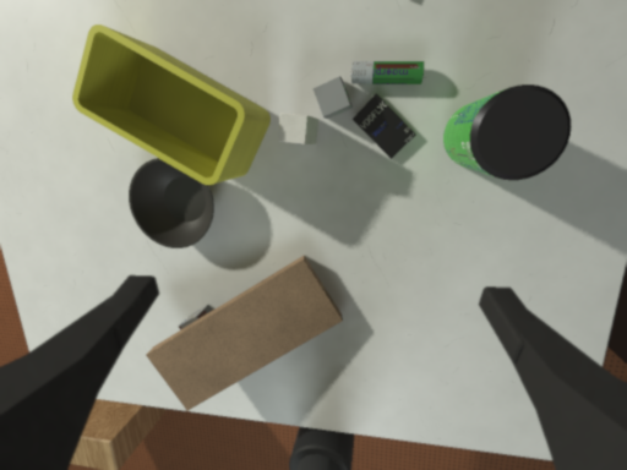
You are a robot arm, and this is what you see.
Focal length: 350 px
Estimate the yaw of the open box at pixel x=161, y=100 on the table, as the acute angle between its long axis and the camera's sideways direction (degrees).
28 degrees

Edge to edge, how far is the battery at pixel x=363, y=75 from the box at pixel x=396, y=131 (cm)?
0.8 cm

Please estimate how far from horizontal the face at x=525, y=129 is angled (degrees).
0 degrees

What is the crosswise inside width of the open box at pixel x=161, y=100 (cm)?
7.3 cm

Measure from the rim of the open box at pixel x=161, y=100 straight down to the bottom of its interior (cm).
7.4 cm

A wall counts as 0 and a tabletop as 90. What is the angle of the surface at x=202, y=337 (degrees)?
78 degrees

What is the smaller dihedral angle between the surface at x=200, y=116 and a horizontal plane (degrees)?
0 degrees

